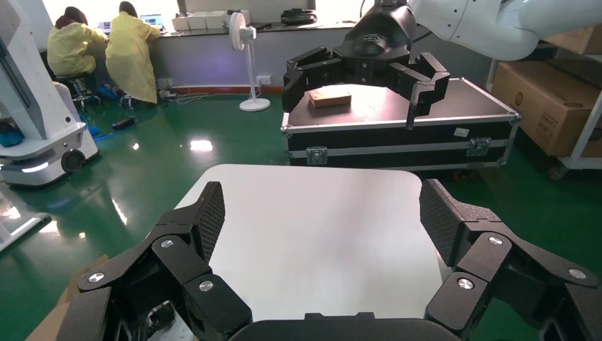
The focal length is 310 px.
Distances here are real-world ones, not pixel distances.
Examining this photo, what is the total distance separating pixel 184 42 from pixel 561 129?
137.99 inches

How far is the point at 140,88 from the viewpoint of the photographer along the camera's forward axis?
3.380 meters

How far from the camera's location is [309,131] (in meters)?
1.676

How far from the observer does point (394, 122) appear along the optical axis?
1.637 meters

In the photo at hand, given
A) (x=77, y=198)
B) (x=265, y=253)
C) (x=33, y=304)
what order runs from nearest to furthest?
(x=265, y=253) < (x=33, y=304) < (x=77, y=198)

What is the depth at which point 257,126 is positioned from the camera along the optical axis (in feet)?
9.772

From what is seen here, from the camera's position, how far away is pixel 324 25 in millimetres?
3281

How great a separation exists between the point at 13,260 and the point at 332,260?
6.092 feet

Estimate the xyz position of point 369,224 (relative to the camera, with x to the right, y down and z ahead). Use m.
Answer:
(0.143, 0.106, 0.654)

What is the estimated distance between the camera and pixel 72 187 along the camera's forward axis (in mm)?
2105

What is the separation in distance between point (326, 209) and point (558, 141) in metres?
1.782

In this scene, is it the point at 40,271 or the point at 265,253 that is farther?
the point at 40,271

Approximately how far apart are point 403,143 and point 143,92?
297.3cm

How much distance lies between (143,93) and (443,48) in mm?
3202

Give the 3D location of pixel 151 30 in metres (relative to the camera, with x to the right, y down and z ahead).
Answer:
(-1.655, -1.588, 3.375)

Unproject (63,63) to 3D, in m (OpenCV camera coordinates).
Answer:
(-2.606, -1.211, 3.345)

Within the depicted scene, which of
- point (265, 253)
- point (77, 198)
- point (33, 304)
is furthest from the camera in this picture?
point (77, 198)

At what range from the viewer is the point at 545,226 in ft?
5.375

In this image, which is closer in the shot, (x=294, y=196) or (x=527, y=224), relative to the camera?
(x=294, y=196)

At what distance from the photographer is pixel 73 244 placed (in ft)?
5.476

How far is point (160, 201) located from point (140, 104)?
6.402 feet

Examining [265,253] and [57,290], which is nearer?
[265,253]

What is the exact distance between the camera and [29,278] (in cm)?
148.5
